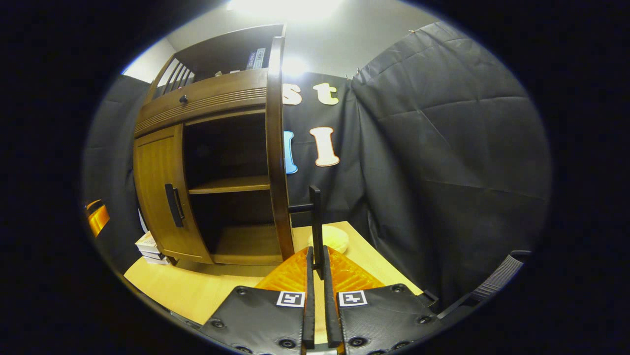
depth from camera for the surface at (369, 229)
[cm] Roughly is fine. 110 cm
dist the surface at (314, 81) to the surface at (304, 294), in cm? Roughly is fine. 163 cm
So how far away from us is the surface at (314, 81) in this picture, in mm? 1232 mm
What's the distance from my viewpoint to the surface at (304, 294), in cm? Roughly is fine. 6 cm
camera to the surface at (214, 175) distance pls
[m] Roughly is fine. 0.64 m
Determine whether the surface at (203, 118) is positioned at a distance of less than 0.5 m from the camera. yes
